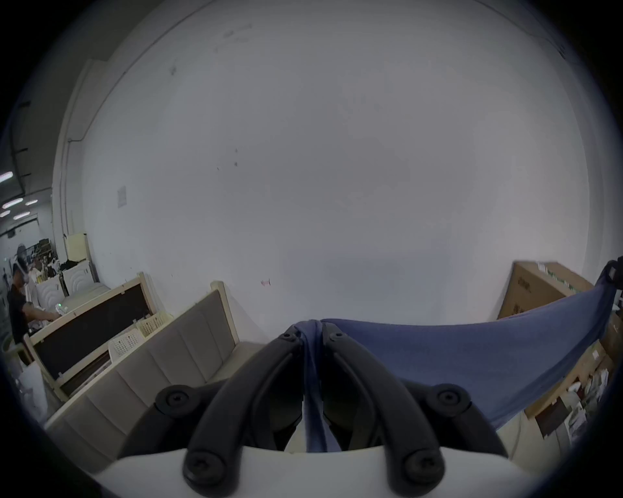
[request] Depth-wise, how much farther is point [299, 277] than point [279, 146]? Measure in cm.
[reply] Close to 14.2 cm.
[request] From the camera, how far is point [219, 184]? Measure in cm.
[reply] It's about 73.9 cm away.
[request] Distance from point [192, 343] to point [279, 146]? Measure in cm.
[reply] 89.4 cm
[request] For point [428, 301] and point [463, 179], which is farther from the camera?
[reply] Farther: point [428, 301]
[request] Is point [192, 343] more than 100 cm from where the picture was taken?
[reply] no
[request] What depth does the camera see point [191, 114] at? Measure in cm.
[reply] Its depth is about 65.3 cm.
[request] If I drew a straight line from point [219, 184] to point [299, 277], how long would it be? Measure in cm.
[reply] ~55.8 cm
